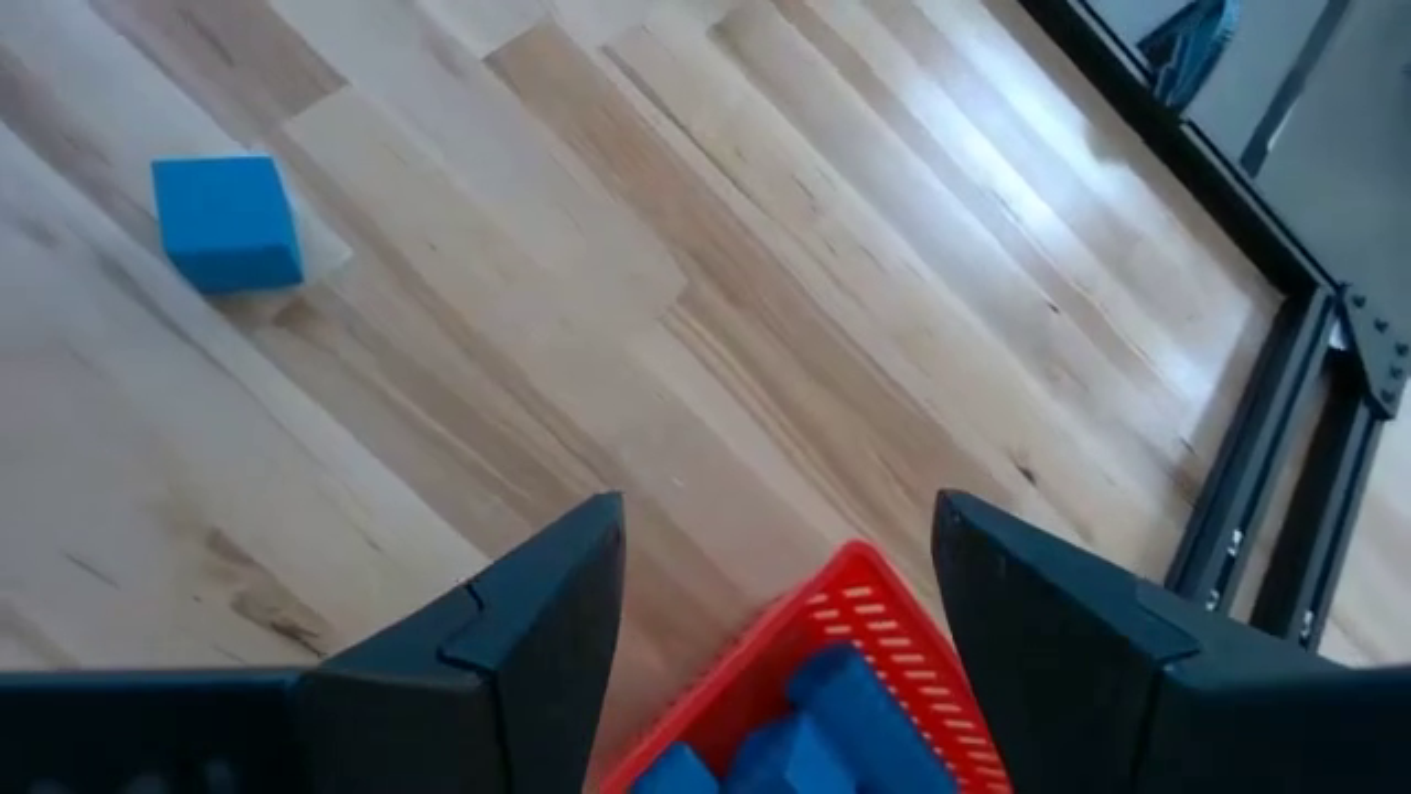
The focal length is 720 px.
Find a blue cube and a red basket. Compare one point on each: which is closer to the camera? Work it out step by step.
Blue cube: at (223, 201), depth ≈ 20.4 cm
Red basket: at (854, 605), depth ≈ 23.9 cm
Comparison: 20.4 < 23.9
Closer to the camera: blue cube
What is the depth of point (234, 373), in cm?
22.0
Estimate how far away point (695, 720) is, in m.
0.245
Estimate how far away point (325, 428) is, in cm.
22.6
